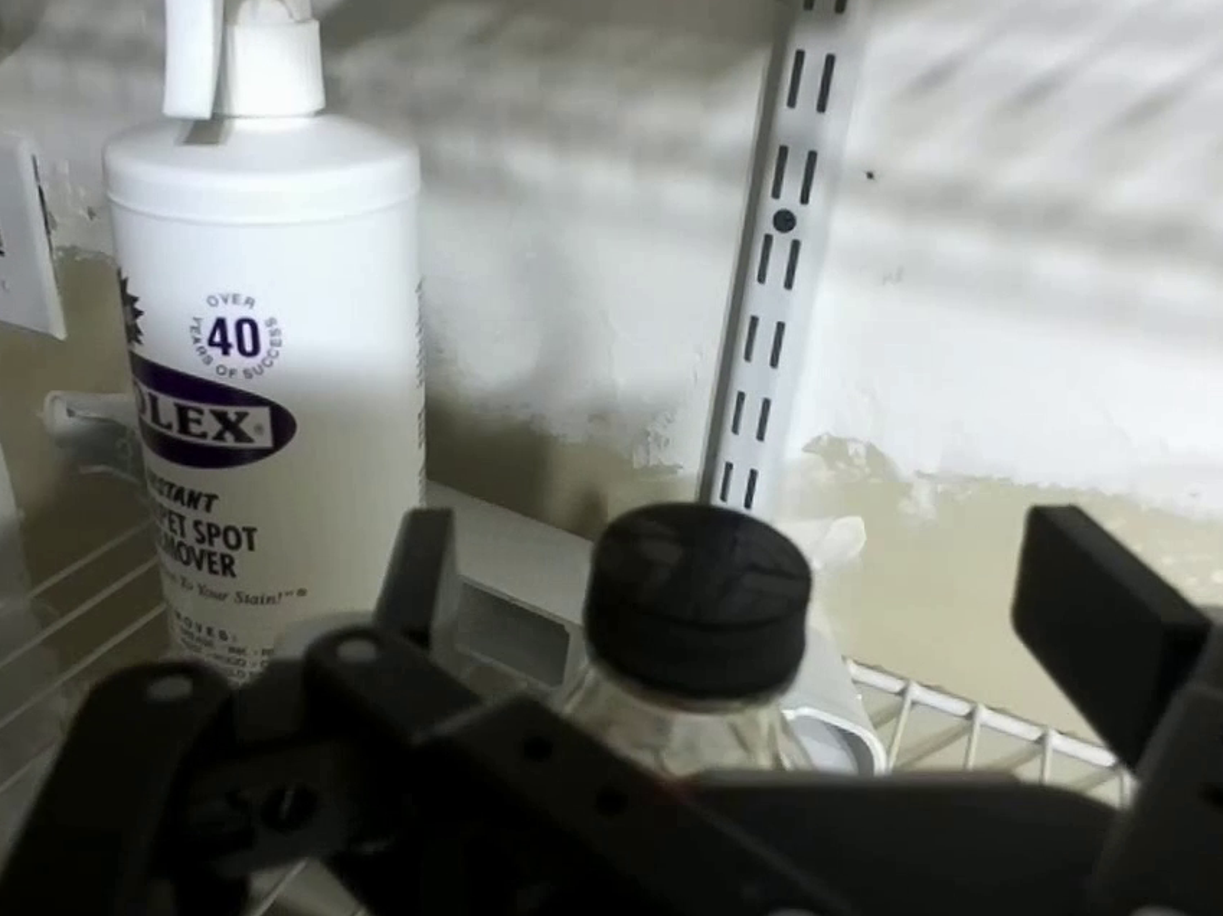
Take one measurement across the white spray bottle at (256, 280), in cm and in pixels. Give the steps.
Physical span ≈ 7.4 cm
Edge pixels: (121, 283), (417, 277)
Apparent span = √((417 - 121)² + (283 - 277)²) = 296 px
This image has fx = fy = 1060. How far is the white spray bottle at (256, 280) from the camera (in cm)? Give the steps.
Depth = focal length × physical span / apparent span = 1060 × 7.4 / 296 = 26.5 cm
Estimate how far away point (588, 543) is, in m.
0.45
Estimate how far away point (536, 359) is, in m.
0.47
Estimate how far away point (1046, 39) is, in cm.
33.5
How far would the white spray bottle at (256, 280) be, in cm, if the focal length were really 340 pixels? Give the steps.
Depth = focal length × physical span / apparent span = 340 × 7.4 / 296 = 8.5 cm
